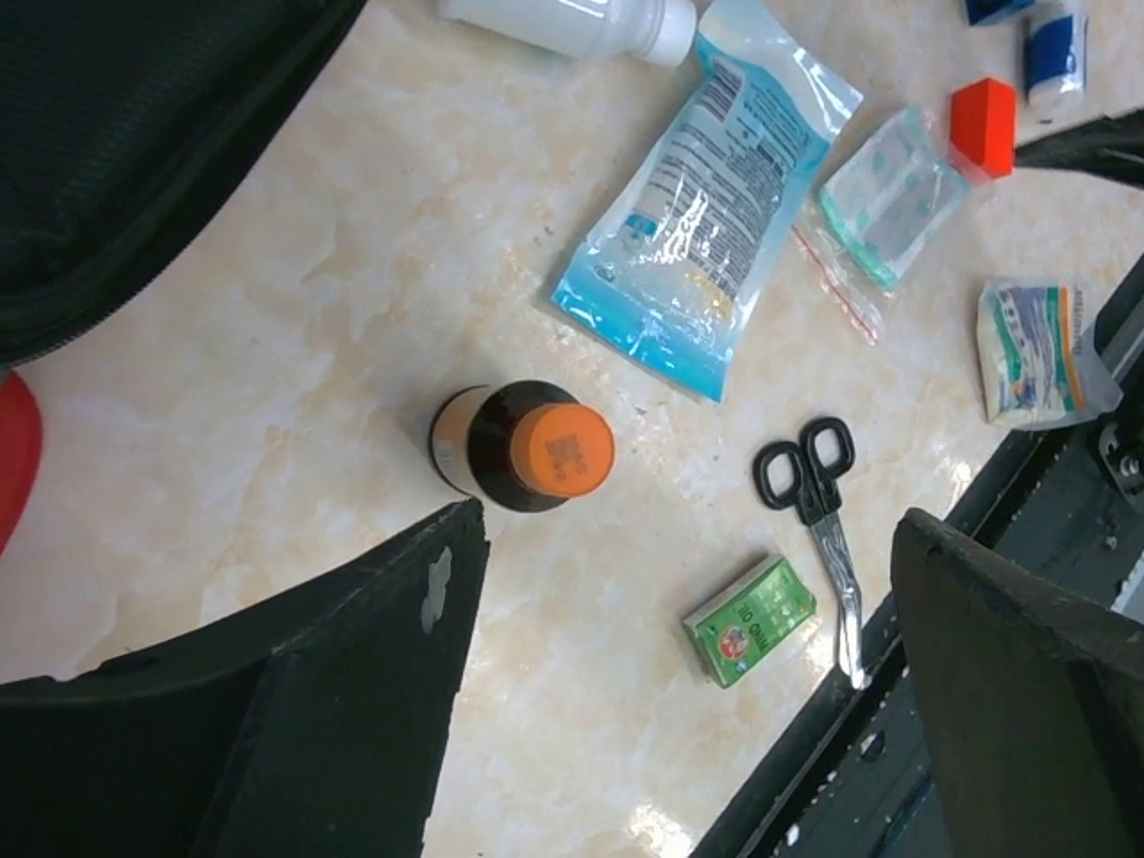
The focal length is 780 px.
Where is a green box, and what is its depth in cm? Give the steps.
Position in the image: (760, 608)
Endpoints: (702, 657), (801, 581)
Apparent size = √((801 - 702)² + (657 - 581)²) = 125 px
True size ≈ 6.1 cm
Depth = focal length × true size / apparent size = 780 × 6.1 / 125 = 38.1 cm
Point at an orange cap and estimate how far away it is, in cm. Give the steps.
Position in the image: (560, 442)
Endpoints: (510, 451), (614, 451)
Apparent size = 614 - 510 = 104 px
True size ≈ 3.1 cm
Depth = focal length × true size / apparent size = 780 × 3.1 / 104 = 23.2 cm
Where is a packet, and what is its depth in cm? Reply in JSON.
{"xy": [665, 276], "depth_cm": 34.3}
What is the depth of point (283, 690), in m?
0.076
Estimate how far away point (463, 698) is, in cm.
31.4
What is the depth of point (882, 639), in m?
0.433
